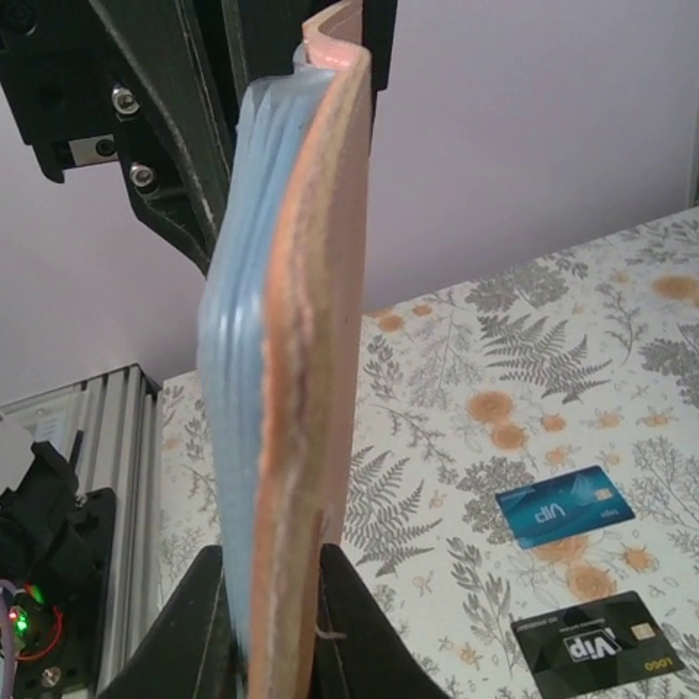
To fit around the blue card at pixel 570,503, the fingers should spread five centimetres.
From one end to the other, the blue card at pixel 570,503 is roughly nine centimetres.
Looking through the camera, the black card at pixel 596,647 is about thirty-nine centimetres away.
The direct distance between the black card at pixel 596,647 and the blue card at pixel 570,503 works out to eleven centimetres.
